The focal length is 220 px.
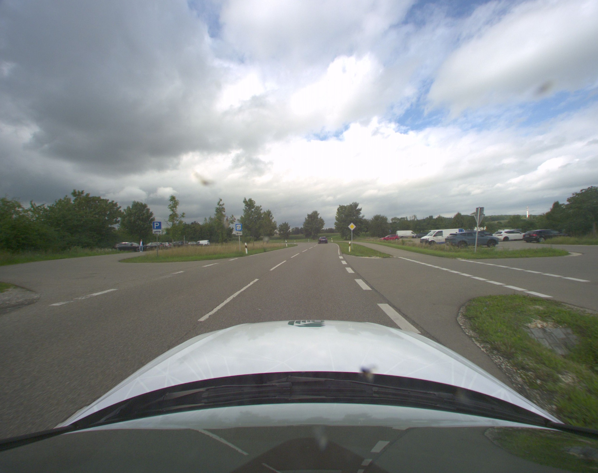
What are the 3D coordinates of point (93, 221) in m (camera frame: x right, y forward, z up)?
(-32.61, 34.82, 2.11)

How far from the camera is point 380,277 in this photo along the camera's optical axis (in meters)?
8.27

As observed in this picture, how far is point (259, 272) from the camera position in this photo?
9228 mm

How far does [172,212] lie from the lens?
2143 cm

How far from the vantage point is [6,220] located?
20.4 meters

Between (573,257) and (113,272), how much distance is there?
74.4 feet

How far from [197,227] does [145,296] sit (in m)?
72.4

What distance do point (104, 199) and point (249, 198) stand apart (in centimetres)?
2662

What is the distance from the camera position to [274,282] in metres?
7.37

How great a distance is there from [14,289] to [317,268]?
10372 millimetres

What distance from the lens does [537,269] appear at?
890cm

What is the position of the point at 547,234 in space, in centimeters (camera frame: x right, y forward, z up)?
(2605, 2386, 3)

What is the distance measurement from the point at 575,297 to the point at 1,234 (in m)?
36.2

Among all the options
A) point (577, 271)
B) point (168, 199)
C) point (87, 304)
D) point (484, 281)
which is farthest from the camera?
point (168, 199)

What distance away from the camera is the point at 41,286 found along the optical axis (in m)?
7.03

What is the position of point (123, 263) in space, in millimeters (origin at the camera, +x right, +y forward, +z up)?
(-12069, 15042, -1875)

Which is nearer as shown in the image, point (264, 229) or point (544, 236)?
point (544, 236)

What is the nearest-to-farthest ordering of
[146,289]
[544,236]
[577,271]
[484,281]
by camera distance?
[146,289] < [484,281] < [577,271] < [544,236]

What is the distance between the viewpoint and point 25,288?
23.3ft

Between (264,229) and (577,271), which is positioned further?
(264,229)

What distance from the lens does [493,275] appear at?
8043 millimetres

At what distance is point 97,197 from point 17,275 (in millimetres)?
37226

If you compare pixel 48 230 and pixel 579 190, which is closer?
pixel 579 190
